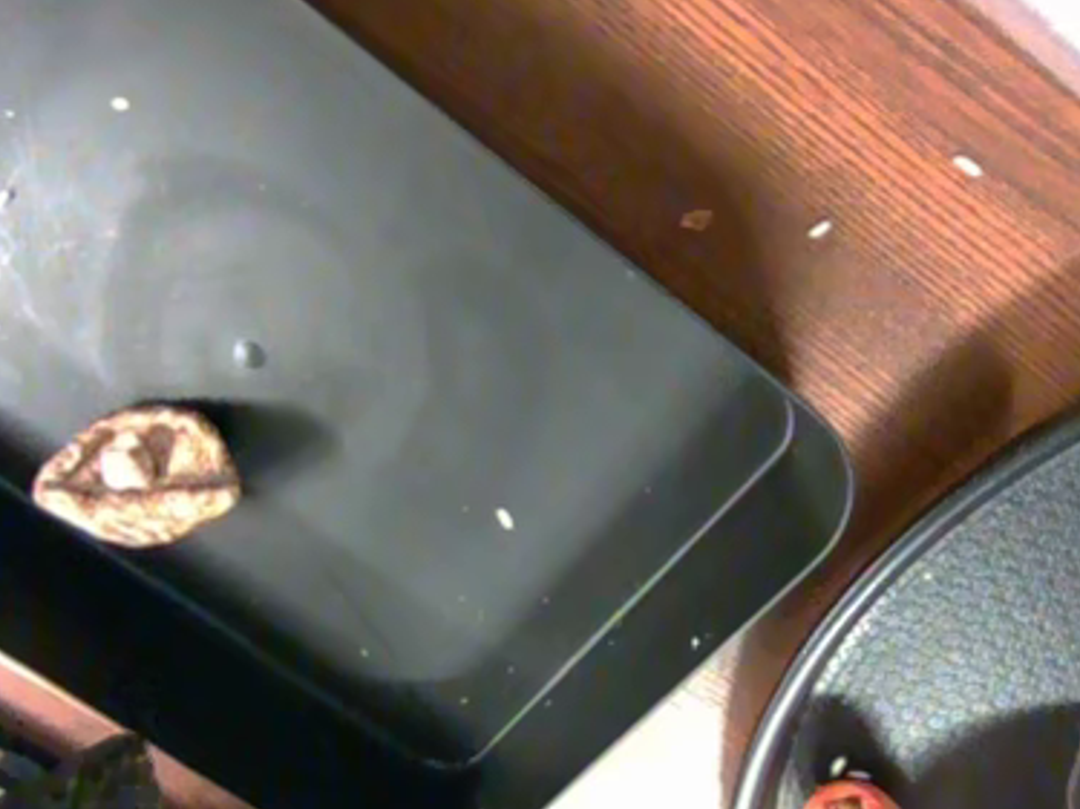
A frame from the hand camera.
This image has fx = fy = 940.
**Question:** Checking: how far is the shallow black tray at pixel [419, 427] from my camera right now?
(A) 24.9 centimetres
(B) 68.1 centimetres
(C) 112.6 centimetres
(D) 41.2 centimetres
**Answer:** (A)

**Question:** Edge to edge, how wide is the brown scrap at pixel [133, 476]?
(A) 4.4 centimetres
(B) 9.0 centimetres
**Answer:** (A)

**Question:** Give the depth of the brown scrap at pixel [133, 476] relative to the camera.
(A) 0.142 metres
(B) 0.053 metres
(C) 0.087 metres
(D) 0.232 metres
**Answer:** (D)

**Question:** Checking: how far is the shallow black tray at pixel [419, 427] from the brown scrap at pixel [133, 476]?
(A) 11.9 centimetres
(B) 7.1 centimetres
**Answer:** (B)

